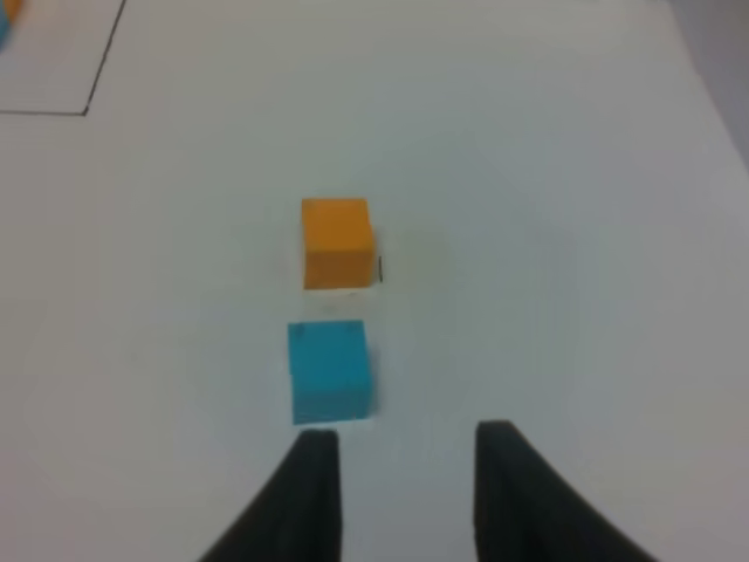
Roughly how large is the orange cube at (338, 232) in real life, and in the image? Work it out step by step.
Actual span ≈ 5.3 cm
Edge pixels: (337, 199), (340, 287)
Apparent span = √((340 − 337)² + (287 − 199)²) = 88 px
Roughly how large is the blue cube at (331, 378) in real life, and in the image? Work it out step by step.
Actual span ≈ 5.2 cm
Edge pixels: (327, 322), (334, 420)
Apparent span = √((334 − 327)² + (420 − 322)²) = 98 px
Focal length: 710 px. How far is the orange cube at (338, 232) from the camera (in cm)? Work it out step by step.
Depth = focal length × actual span ÷ apparent span = 710 × 5.3 ÷ 88 = 42.8 cm
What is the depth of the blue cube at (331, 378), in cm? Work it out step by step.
Depth = focal length × actual span ÷ apparent span = 710 × 5.2 ÷ 98 = 37.7 cm
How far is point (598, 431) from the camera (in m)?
0.394
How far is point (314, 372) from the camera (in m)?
0.359
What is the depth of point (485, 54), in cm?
61.0
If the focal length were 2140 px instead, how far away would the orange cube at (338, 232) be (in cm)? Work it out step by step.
Depth = focal length × actual span ÷ apparent span = 2140 × 5.3 ÷ 88 = 128.9 cm
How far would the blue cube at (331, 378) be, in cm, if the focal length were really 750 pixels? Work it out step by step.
Depth = focal length × actual span ÷ apparent span = 750 × 5.2 ÷ 98 = 39.8 cm
